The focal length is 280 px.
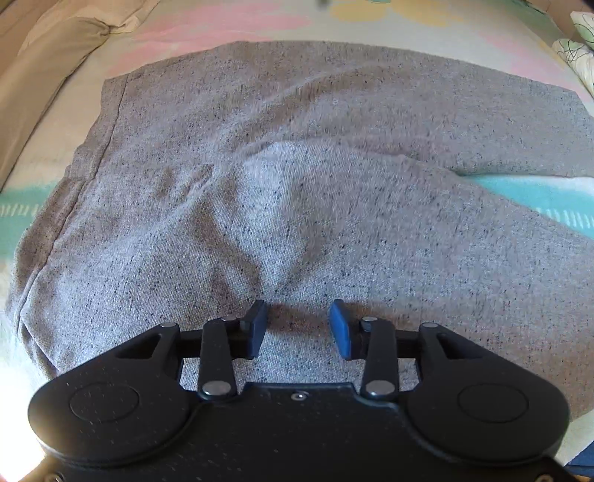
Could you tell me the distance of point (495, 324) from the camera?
13.6 cm

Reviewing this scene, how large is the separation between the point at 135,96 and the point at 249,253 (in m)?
0.228

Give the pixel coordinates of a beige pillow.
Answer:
(48, 56)

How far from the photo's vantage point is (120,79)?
236mm

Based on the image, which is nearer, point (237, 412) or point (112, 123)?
point (237, 412)

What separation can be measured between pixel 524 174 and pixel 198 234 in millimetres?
281

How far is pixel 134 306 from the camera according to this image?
14.1 cm

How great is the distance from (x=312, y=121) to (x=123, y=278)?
0.179 metres

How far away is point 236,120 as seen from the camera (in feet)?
0.684

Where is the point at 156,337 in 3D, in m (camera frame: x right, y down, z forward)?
(-0.051, 0.034, 0.085)

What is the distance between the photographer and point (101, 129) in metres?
0.219

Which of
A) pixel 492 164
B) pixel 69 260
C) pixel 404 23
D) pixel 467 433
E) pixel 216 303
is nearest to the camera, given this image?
pixel 467 433

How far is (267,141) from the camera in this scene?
19.9cm

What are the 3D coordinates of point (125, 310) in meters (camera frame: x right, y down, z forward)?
(-0.106, 0.041, 0.141)

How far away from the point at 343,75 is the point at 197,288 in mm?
224

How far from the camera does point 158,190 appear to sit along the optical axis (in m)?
0.183

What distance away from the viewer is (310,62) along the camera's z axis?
0.237 meters

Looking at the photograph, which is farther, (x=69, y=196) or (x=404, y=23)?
(x=404, y=23)
